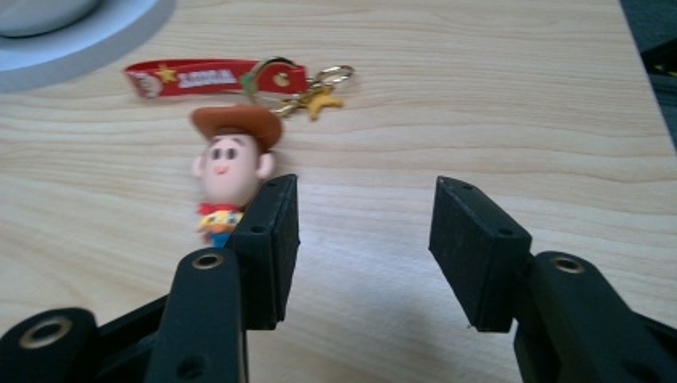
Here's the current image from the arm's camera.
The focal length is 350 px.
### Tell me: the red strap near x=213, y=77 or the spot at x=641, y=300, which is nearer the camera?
spot at x=641, y=300

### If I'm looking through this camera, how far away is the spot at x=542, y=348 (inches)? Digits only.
2.5

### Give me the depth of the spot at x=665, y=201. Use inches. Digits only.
5.6

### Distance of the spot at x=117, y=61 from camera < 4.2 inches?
No

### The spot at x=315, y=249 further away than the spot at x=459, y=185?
Yes

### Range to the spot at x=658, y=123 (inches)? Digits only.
6.6

